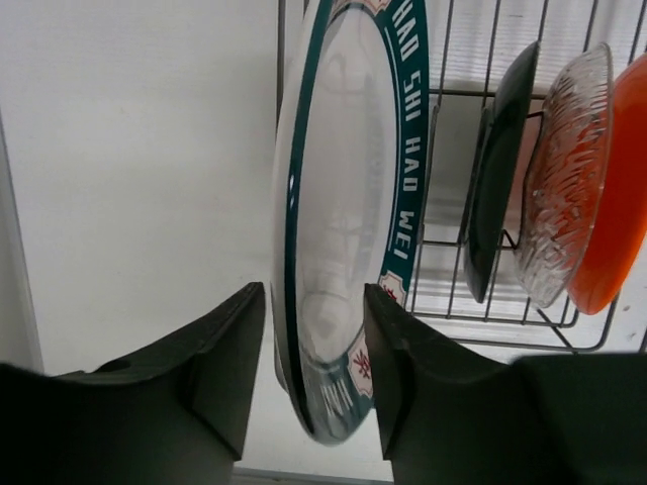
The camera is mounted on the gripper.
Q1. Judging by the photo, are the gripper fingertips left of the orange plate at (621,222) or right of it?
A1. left

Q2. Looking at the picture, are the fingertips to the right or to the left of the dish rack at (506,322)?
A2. left

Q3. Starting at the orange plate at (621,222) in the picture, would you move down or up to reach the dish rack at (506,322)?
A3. down

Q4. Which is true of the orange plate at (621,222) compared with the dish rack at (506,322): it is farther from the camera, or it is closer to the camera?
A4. closer

